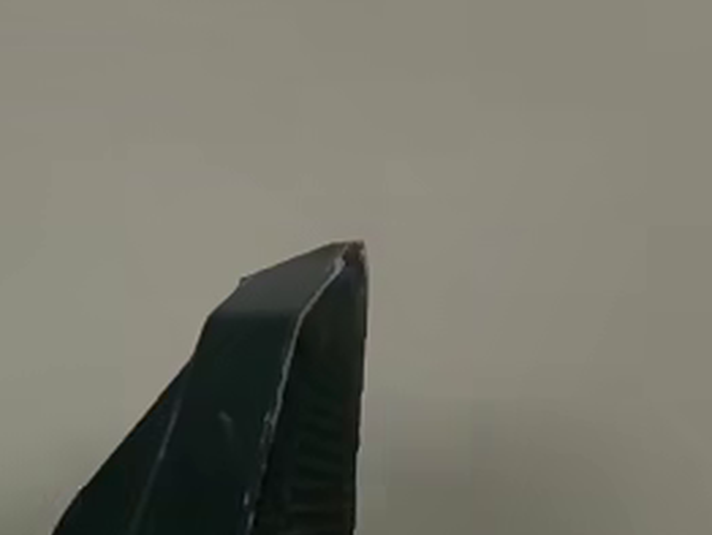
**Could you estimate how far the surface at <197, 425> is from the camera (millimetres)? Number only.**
72

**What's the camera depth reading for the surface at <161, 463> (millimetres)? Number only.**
70

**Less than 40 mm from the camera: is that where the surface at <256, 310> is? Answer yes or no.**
No.

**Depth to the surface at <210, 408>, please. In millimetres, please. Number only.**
73

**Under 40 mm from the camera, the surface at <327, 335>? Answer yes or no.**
No.

